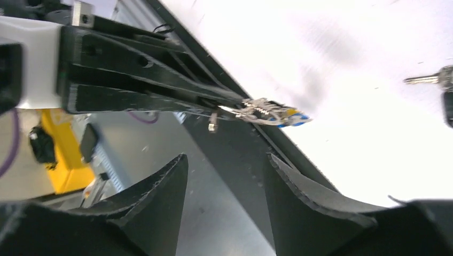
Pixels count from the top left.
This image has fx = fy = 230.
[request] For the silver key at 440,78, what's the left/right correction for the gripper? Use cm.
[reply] right by 25.1
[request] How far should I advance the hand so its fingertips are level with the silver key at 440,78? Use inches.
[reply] 5.3
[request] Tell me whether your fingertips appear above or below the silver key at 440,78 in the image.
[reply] below
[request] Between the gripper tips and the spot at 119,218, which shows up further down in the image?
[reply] the spot at 119,218
